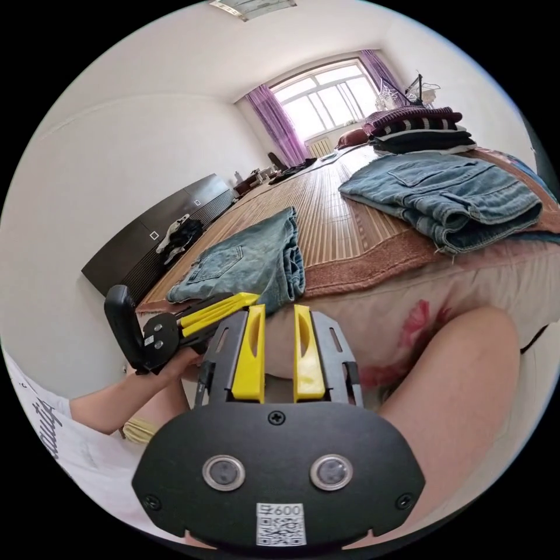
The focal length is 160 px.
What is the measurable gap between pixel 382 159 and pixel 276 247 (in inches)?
20.26

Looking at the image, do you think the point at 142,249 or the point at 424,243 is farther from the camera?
the point at 142,249

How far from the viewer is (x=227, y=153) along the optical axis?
8.830 ft

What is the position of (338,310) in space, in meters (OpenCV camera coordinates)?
(0.086, 0.037, 0.234)

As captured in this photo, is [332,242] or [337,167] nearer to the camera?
[332,242]

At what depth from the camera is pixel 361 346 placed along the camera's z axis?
0.212m

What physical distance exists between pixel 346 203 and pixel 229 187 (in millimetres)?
2999

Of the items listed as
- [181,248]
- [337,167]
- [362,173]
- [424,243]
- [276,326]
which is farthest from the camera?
[181,248]

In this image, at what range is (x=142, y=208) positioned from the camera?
141.0cm

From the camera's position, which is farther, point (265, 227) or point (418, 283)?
point (265, 227)

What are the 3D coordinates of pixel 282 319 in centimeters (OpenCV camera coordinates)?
(0.3, 5.4, 26.3)

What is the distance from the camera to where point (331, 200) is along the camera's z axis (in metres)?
0.509

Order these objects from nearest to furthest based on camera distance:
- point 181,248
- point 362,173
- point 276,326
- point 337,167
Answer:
point 276,326 → point 362,173 → point 337,167 → point 181,248

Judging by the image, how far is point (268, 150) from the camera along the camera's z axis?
393.7 centimetres

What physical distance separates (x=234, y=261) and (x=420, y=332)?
494 millimetres

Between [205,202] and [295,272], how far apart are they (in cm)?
253.7

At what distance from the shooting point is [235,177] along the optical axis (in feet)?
9.275

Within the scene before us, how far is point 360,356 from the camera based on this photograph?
21.5 centimetres

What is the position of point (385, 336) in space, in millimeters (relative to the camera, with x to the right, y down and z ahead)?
(146, 71, 196)

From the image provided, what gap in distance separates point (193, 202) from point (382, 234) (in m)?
2.526

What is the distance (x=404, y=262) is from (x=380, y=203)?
0.512ft

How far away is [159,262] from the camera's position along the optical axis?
1.525 metres

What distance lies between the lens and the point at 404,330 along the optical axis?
0.182 m
